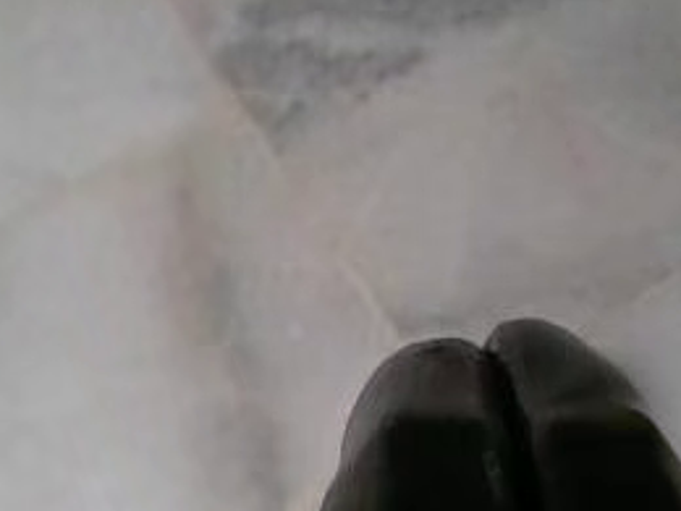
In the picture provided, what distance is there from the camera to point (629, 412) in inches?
2.90

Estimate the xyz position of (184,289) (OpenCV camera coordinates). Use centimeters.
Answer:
(-9.8, 2.2, 68.0)

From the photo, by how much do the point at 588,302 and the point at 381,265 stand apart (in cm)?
12.8

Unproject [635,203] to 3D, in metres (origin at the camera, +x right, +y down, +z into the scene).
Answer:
(0.177, -0.031, 0.631)

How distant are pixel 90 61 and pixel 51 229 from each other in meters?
0.112

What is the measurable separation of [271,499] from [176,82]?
271 mm

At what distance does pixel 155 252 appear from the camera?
2.250ft

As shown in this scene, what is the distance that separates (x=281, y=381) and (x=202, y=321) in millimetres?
63

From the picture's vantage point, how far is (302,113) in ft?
2.222

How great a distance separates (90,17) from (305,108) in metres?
0.158

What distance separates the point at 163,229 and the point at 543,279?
24.2cm

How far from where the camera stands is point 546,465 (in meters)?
0.068

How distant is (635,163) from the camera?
2.079ft

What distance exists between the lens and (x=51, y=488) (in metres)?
0.683

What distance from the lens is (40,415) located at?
0.689 meters

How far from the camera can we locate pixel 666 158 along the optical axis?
0.630m

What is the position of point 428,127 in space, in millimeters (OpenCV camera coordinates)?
(55, -79, 660)

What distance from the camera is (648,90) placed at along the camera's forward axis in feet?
2.089
